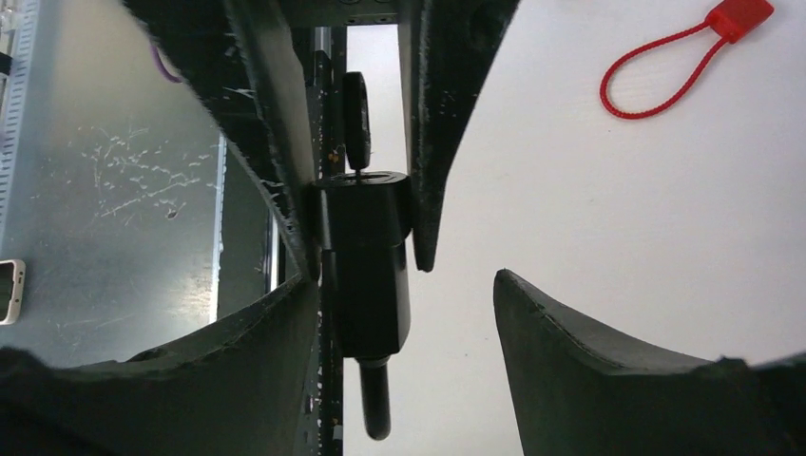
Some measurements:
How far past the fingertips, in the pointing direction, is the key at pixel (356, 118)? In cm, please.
Roughly 1.8 centimetres
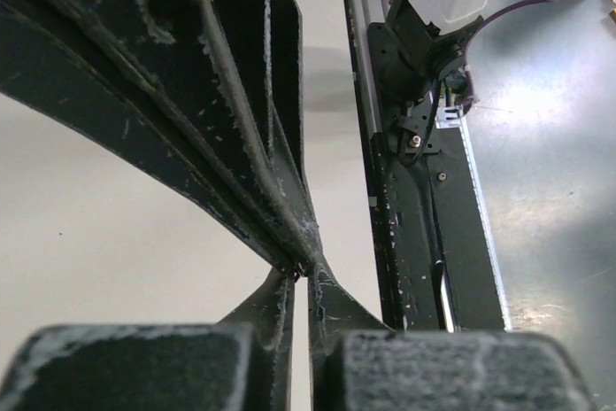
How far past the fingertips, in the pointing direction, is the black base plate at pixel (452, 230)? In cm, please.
Roughly 19.1 centimetres
